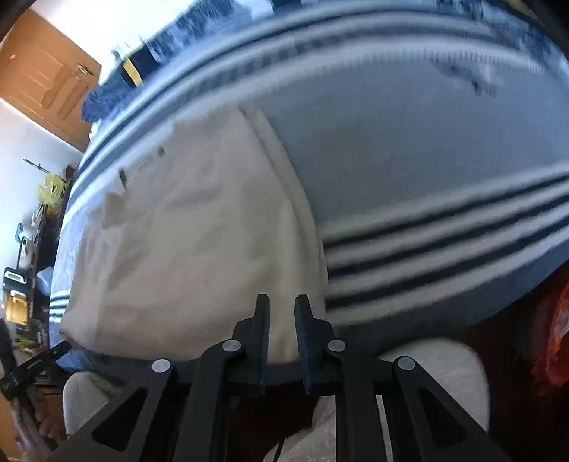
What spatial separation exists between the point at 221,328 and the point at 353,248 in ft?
0.393

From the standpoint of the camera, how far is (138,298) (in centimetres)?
20.5

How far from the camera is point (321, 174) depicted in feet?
0.640

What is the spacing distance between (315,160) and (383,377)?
0.181m

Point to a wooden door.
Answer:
(41, 79)

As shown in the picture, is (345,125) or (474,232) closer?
(474,232)

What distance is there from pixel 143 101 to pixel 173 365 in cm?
73.8

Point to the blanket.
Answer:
[432,153]

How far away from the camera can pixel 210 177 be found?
23.8cm

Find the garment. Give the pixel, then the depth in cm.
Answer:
(190, 246), 21.2 cm

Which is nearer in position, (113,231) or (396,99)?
(396,99)

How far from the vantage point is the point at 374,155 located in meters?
0.184

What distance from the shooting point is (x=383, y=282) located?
0.149m

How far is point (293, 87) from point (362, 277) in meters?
0.246

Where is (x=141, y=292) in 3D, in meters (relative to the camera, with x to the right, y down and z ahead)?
(-0.157, 0.066, 0.208)

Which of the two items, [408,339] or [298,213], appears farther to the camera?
[298,213]

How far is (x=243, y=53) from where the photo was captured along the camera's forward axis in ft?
1.211

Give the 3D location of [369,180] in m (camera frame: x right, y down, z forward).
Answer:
(0.070, -0.042, 0.178)

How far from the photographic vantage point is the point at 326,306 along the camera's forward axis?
15.7 centimetres

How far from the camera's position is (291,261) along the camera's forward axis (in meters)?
0.168
